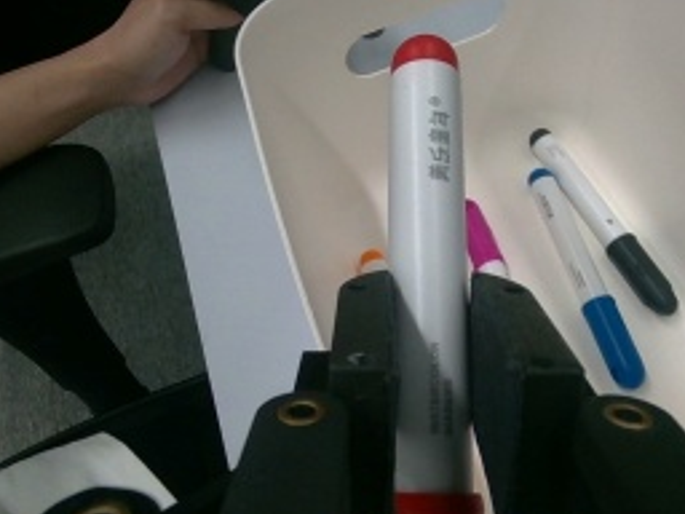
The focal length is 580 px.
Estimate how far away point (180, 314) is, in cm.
115.6
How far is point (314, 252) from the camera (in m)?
0.228
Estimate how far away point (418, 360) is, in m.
0.095
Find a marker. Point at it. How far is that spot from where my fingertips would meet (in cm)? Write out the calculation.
Where the fingertips would meet: pixel (417, 310), depth ≈ 11.2 cm
Marker: pixel (646, 279), depth ≈ 29.6 cm
Forward = object depth - fingertip depth = 29.6 - 11.2 = 18.4 cm
Right of the fingertips ≈ 13.1 cm
Down from the fingertips ≈ -0.5 cm
Total distance = sqrt(forward^2 + right^2 + down^2) = sqrt(18.4^2 + 13.1^2 + (-0.5)^2) = 22.6 cm
